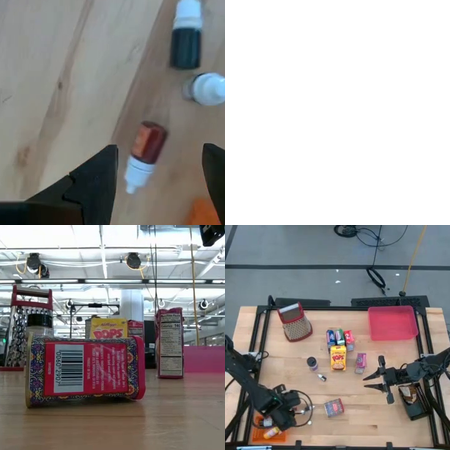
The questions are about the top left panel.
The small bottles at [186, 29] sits 0.139 metres from the camera.
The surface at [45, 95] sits 0.170 metres from the camera.
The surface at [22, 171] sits 0.180 metres from the camera.
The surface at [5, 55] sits 0.169 metres from the camera.
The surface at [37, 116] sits 0.173 metres from the camera.
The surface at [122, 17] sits 0.156 metres from the camera.
